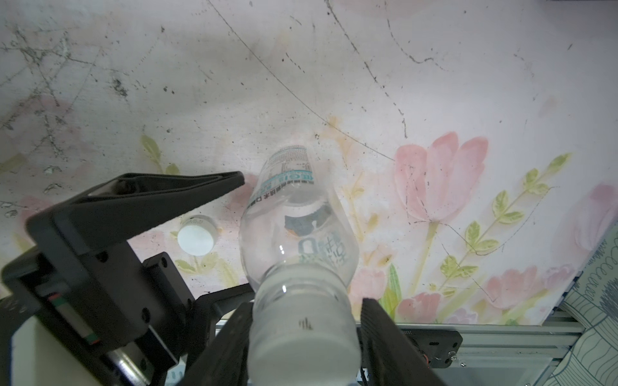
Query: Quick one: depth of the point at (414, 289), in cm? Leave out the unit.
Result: 30.2
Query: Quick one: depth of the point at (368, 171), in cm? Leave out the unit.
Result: 23.4
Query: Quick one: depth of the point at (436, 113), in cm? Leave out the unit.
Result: 21.6
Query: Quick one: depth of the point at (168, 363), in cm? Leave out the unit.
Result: 13.8
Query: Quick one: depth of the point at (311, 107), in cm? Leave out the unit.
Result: 20.7
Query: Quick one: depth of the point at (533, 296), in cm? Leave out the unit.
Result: 32.0
